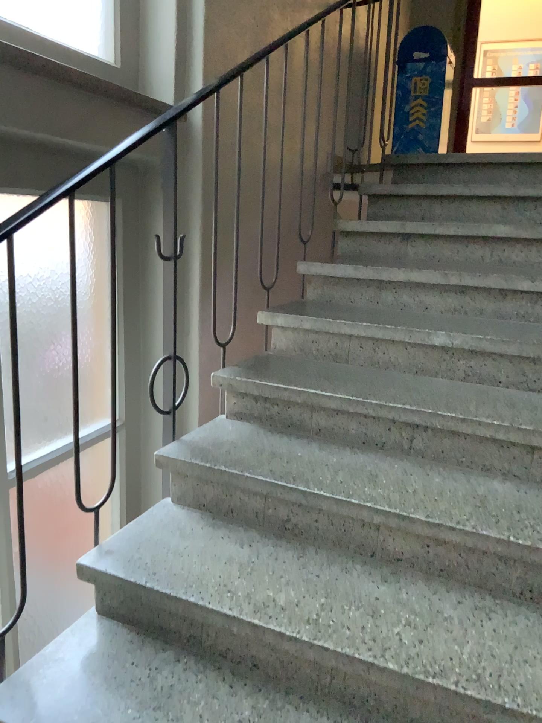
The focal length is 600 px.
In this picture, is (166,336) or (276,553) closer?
(276,553)

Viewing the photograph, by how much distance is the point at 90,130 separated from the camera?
68.7 inches

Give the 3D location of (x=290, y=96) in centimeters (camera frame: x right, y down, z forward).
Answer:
(8, -96, 223)

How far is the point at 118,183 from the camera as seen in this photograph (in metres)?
2.23

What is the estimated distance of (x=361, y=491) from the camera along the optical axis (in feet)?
4.93

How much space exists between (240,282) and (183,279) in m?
0.32

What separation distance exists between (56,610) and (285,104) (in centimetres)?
191

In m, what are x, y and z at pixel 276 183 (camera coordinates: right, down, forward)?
(0.03, -0.64, 2.25)

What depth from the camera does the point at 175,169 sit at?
7.37 ft

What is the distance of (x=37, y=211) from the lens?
123cm

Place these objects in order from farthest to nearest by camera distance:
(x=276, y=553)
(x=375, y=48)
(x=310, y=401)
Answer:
(x=375, y=48) > (x=310, y=401) > (x=276, y=553)

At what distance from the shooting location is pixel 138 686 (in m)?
1.28

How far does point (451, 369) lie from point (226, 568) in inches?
37.3

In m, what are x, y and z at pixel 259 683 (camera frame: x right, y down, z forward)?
(-0.02, 0.71, 1.30)

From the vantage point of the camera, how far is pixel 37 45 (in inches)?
58.6

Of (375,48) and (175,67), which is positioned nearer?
(175,67)

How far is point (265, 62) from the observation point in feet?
6.91

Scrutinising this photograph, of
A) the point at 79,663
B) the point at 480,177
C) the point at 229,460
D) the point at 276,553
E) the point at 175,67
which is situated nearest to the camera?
the point at 79,663

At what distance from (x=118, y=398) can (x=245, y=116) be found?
1115mm

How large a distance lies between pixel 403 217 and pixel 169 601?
1962 millimetres

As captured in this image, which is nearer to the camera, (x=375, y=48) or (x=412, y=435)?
(x=412, y=435)

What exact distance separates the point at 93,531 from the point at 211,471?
37cm

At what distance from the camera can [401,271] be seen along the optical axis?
88.8 inches
